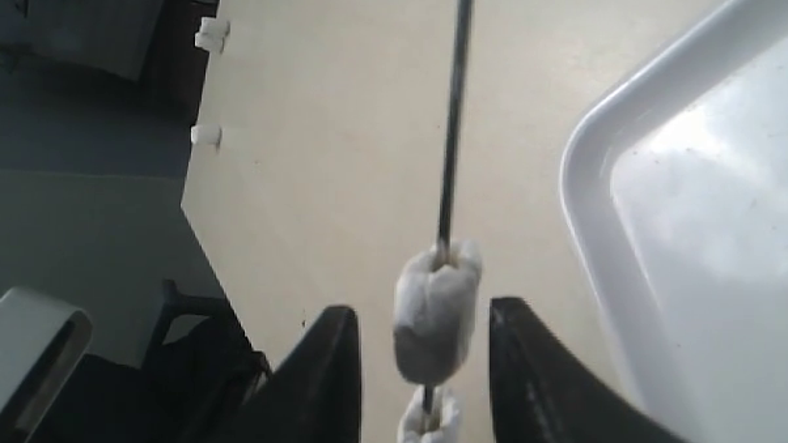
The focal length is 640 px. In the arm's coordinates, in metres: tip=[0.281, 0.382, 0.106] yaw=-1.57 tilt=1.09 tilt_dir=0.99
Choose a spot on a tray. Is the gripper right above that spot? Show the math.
Tray: at (699, 171)
Going straight down, the gripper lands at: (770, 335)
Offset right in the picture ≈ -0.020 m
Offset up in the picture ≈ 0.049 m
Picture right, in the arm's axes = (cos(yaw), sin(yaw)) = (cos(-1.57), sin(-1.57)) = (0.001, -1.000)
Picture up, in the arm's axes = (-sin(yaw), cos(yaw)) = (1.000, 0.001)
Move = offset right * picture right + offset up * picture up = -0.020 * (0.001, -1.000) + 0.049 * (1.000, 0.001) = (0.049, 0.020) m
Goal = tip + move = (0.281, 0.382) + (0.049, 0.020) = (0.330, 0.402) m
Distance to move = sqrt(0.049^2 + 0.020^2) = 0.053 m
Lined up (within 0.02 m)? 0.053 >= 0.02, so no
